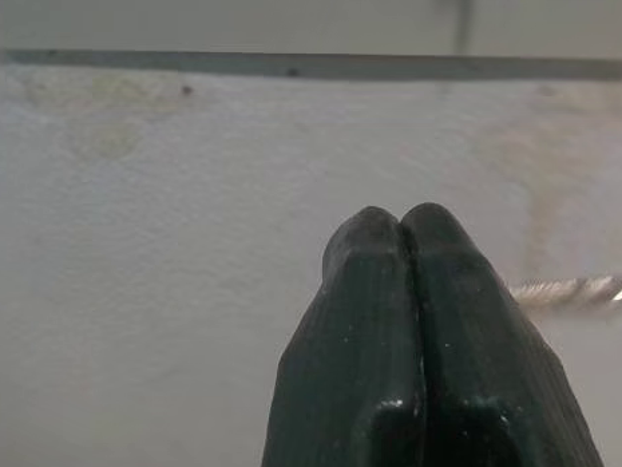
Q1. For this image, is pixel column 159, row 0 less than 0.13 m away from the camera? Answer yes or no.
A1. no

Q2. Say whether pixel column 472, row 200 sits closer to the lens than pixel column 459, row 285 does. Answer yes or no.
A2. no

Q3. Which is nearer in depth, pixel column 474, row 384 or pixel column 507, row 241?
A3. pixel column 474, row 384

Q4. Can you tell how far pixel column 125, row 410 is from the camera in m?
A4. 0.331

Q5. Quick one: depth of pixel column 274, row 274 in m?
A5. 0.273

